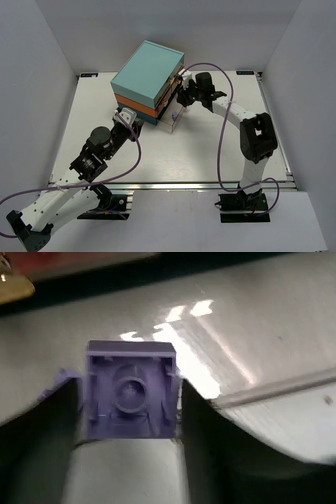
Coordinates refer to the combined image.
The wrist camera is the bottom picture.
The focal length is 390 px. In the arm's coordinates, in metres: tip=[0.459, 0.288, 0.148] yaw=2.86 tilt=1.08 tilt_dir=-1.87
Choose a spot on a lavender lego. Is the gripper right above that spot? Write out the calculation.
Lavender lego: pixel (130, 390)
Spot straight below the gripper: (128, 387)
Offset right in the image ≈ 0.001 m
Offset up in the image ≈ -0.002 m
Image right, in the arm's axes = (cos(yaw), sin(yaw)) = (cos(2.86), sin(2.86)) = (-0.961, 0.278)
Image up, in the arm's axes = (-sin(yaw), cos(yaw)) = (-0.278, -0.961)
Move = offset right × image right + offset up × image up = 0.001 × (-0.961, 0.278) + (-0.002) × (-0.278, -0.961) = (0.000, 0.002) m
Goal = tip + move = (0.459, 0.288) + (0.000, 0.002) = (0.459, 0.290) m
Distance to move = √(0.000² + 0.002²) = 0.002 m
Lined up (within 0.02 m)? 0.002 < 0.02, so yes
